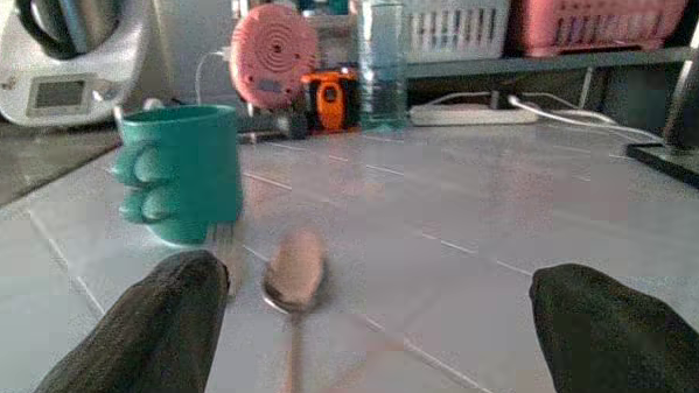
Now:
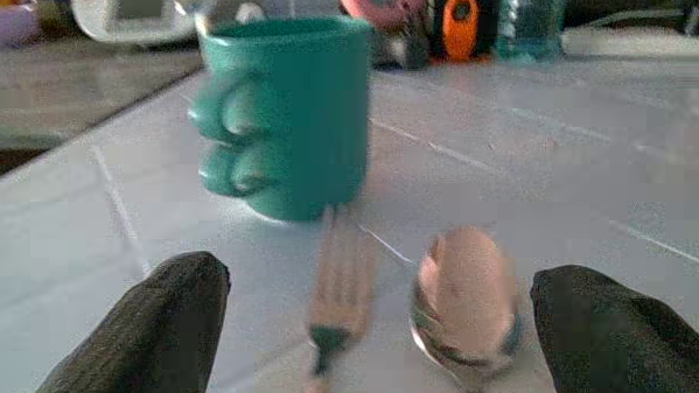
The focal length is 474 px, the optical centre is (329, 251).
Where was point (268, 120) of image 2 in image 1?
[168, 173]
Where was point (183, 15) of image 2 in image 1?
[100, 101]
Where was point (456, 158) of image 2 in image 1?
[316, 199]
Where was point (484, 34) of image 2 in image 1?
[351, 111]
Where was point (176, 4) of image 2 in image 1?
[94, 92]
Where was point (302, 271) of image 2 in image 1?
hidden
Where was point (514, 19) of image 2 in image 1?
[370, 99]
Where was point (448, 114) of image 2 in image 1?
[317, 171]
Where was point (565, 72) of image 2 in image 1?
[410, 138]
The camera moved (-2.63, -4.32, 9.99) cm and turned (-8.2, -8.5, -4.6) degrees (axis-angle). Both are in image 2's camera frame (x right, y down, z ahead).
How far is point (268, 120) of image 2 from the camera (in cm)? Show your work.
In image 1: (168, 173)
Lens distortion: small
Corrected for the turn = (168, 173) rotated by (8.2, 8.5, 4.6) degrees = (248, 95)
Parallax in y = 95 - 120 = -25 px
Pixels from centre = 95 - 251 = -156 px
Depth = (focal length * move down - pixels from centre * move ahead) / parallax = (474 * (-4.32) - (-156) * 9.99) / (-25) = (-2047.68 - (-1558.44)) / (-25) = -489.24 / (-25) = 19.6 cm
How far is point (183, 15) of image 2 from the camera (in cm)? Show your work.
In image 1: (100, 101)
Lens distortion: small
Corrected for the turn = (100, 101) rotated by (8.2, 8.5, 4.6) degrees = (186, 18)
Parallax in x = 186 - 183 = 3 px, too small to triangulate
Depth by eye ≈ 71.5 cm
